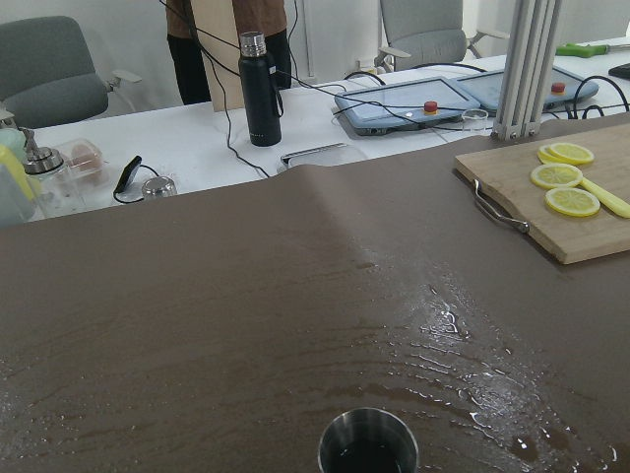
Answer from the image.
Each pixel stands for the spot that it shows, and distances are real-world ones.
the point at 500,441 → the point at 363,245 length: 0.26 m
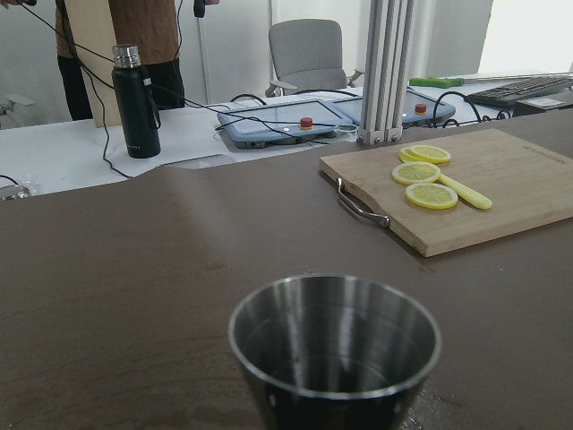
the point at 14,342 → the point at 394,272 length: 0.33 m
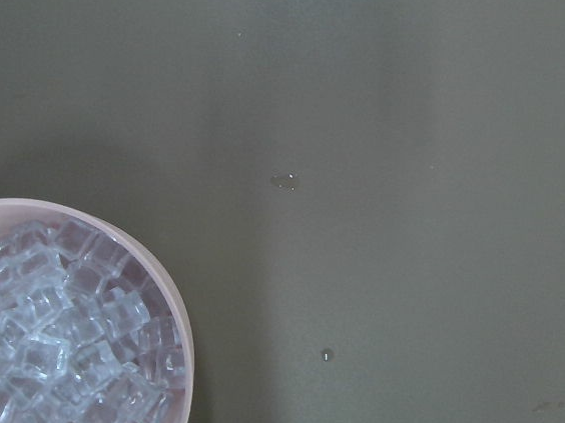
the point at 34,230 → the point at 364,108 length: 0.24 m
